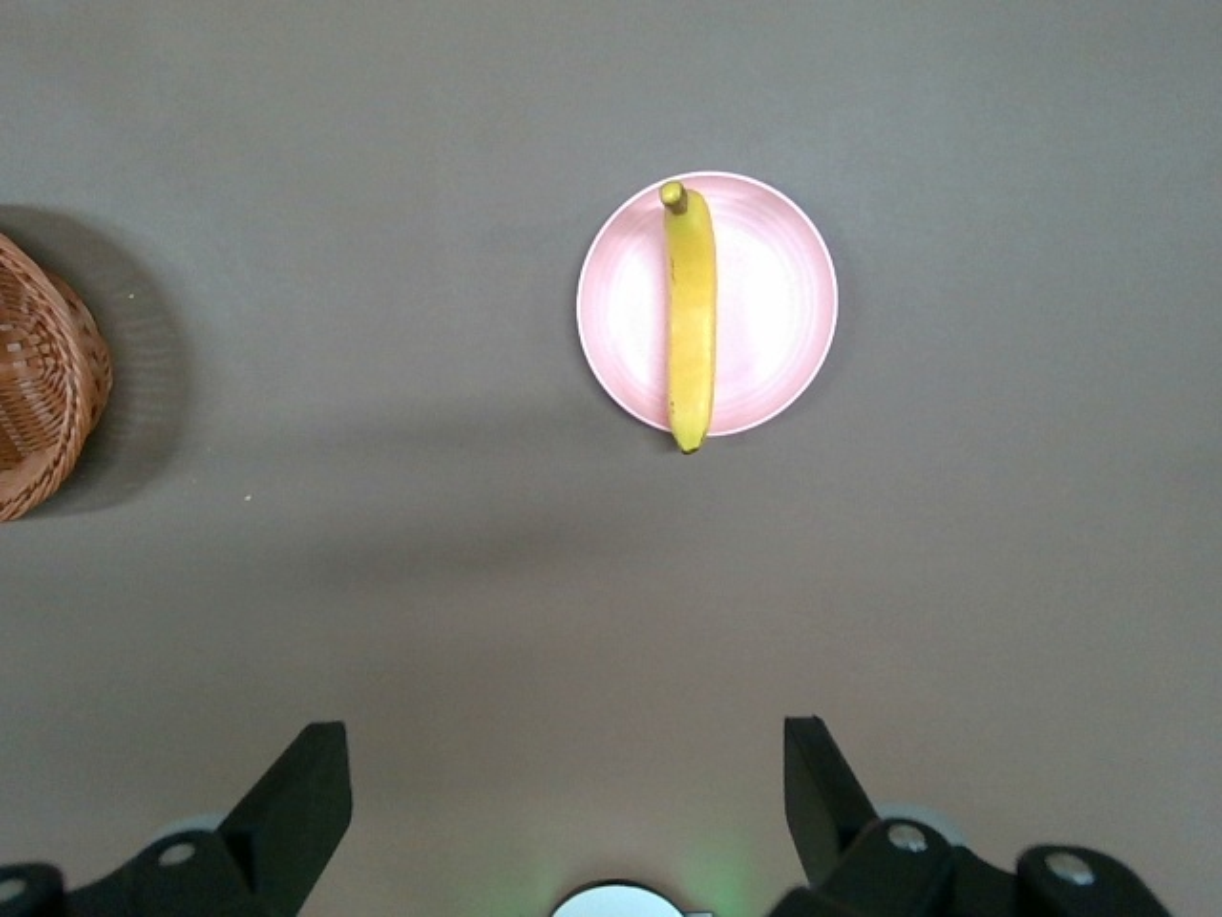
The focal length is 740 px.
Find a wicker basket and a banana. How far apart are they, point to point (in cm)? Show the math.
Wicker basket: at (52, 348), depth ≈ 56.9 cm
Banana: at (690, 224), depth ≈ 49.5 cm
Difference in the image plane ≈ 49.4 cm
Depth difference = 56.9 - 49.5 = 7.4 cm
Total distance = √(difference in the image plane² + depth difference²) = √(49.4² + 7.4²) = 50.0 cm
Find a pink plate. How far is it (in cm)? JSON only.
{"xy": [774, 262], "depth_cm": 55.9}
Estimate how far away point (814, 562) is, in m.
0.616
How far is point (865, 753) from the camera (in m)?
0.653
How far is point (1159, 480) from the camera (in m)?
0.592
